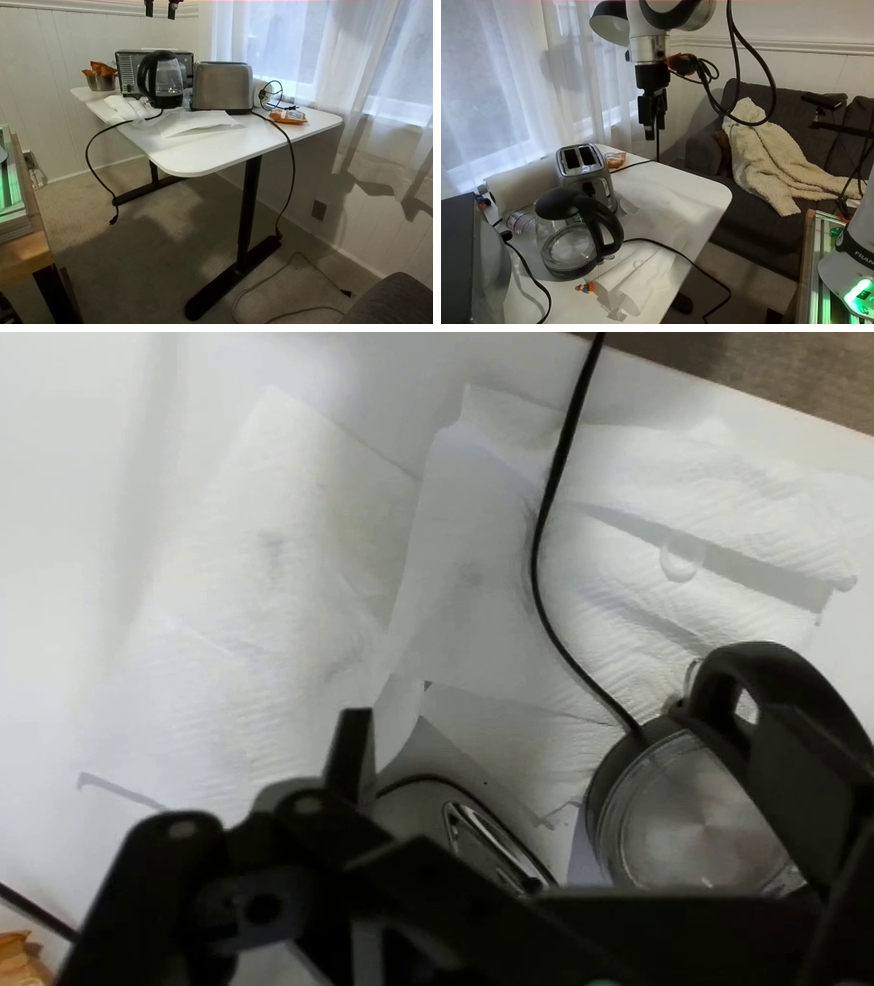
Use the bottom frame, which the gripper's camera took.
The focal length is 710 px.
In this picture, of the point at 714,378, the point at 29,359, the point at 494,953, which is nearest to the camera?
the point at 494,953

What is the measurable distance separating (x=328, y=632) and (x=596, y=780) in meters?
0.214

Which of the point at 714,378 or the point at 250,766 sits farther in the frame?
the point at 714,378

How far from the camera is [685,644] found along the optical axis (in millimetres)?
486

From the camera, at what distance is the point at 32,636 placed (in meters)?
0.448

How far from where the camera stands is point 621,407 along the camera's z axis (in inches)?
17.92

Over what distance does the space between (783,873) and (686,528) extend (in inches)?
9.90

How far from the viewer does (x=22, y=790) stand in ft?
1.547

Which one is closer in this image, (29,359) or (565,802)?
(29,359)

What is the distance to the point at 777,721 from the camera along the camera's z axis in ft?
0.494

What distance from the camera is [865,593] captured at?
1.637 feet

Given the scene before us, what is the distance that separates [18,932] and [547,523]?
0.458 meters

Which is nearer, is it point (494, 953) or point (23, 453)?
point (494, 953)

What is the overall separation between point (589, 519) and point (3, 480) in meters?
0.363

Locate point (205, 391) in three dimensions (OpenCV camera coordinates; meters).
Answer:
(-0.141, -0.164, 0.430)

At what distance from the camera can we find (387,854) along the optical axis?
0.096 meters

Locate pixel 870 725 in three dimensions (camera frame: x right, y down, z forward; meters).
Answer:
(0.318, 0.049, 0.524)

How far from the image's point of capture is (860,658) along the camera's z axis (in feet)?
1.672

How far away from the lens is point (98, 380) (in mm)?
420

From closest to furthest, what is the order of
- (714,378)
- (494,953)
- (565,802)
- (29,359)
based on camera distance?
1. (494,953)
2. (29,359)
3. (565,802)
4. (714,378)

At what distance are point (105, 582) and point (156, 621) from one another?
0.040 meters

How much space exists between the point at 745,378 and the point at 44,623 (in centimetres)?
119.8

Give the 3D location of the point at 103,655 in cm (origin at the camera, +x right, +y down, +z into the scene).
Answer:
(-21.4, -0.2, 45.4)
